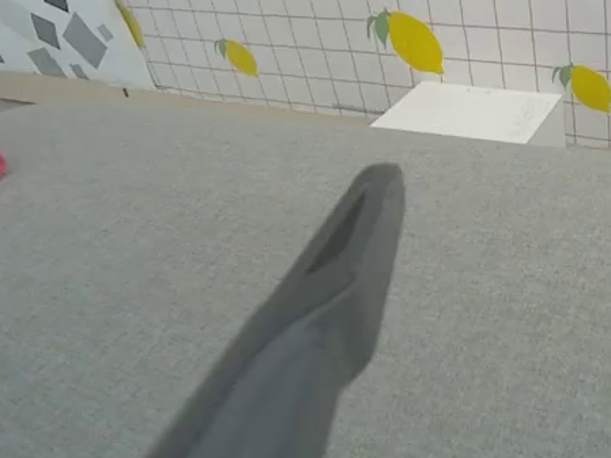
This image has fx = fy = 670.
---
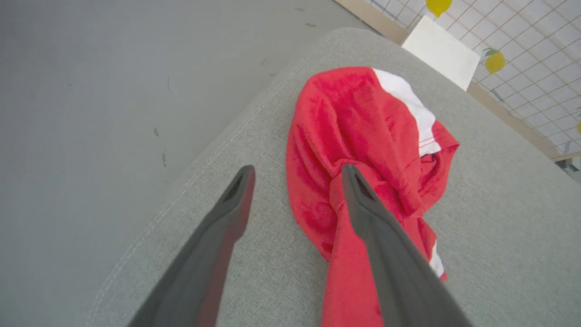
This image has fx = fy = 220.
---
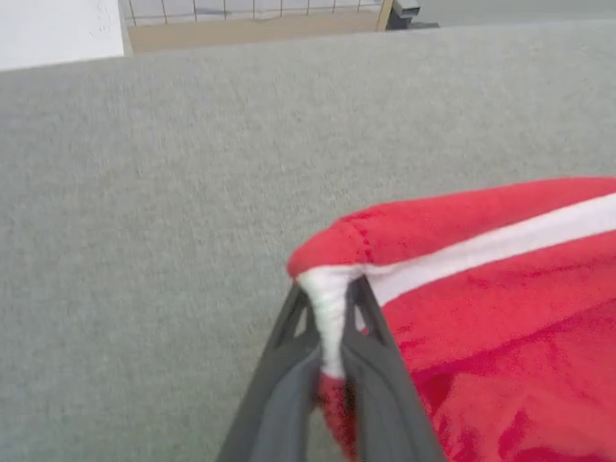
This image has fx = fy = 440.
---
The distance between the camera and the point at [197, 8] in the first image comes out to 1135 millimeters.
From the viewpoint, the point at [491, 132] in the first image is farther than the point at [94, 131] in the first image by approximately 302 millimeters.
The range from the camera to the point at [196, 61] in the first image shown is 1219 millimeters.
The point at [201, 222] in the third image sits 194 millimeters from the camera.
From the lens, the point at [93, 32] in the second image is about 667 millimeters away.
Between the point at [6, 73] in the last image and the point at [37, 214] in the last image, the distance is 103 millimeters.
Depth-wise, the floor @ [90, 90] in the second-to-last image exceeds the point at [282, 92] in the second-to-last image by 328 millimeters.
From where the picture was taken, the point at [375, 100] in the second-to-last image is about 203 millimeters away.
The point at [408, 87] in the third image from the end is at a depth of 965 millimeters.
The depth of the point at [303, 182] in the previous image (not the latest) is 198 millimeters.
